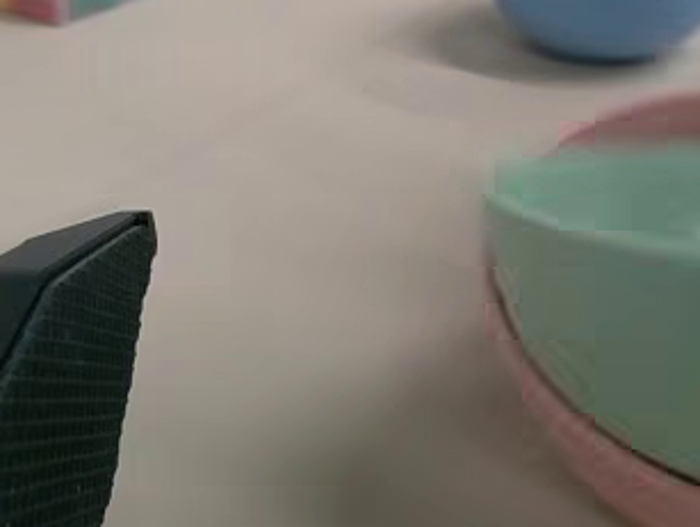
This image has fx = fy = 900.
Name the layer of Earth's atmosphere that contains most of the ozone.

The stratosphere

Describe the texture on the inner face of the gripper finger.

Fine ridges in a grid-like pattern

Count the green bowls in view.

There is one green bowl.

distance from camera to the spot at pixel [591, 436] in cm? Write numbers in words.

Nineteen centimetres

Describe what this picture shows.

A dark gripper finger reaches in from the left over a pale surface, with a green bowl sitting inside a pink one on the right and a rounded blue object at the top.

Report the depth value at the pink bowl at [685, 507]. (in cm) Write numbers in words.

Eighteen centimetres

